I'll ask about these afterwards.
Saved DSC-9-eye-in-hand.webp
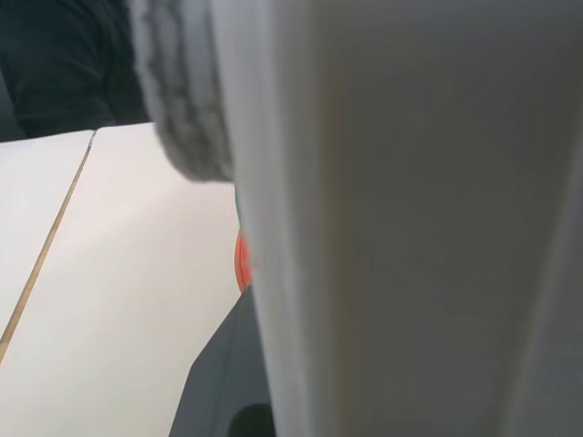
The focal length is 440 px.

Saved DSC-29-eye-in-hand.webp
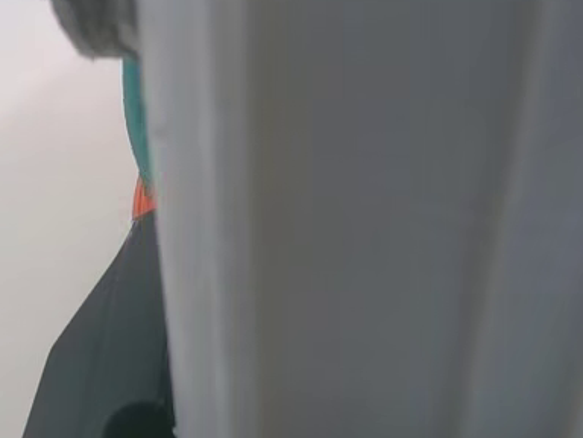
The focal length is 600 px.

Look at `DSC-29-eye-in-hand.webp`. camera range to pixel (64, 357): 0.064m
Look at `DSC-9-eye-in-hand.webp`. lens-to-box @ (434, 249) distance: 0.044m
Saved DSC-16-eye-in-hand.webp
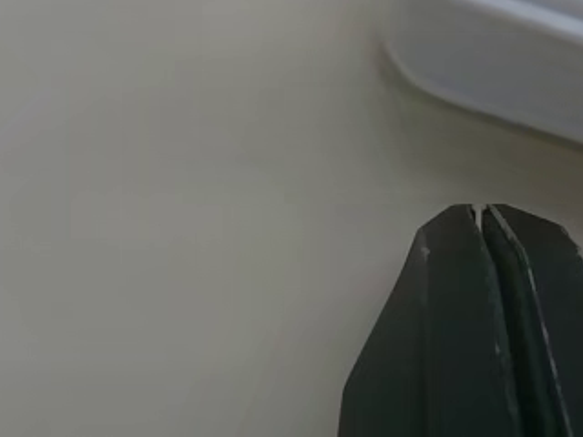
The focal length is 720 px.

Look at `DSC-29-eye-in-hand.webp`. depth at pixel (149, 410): 0.061m
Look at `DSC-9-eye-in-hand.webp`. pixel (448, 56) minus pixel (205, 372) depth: -0.025m
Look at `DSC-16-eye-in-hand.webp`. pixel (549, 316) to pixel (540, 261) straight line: 0.008m
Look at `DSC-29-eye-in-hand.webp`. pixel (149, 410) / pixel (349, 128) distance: 0.035m
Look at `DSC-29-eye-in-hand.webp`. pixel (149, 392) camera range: 0.061m
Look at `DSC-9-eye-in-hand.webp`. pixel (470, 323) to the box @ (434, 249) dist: 0.010m
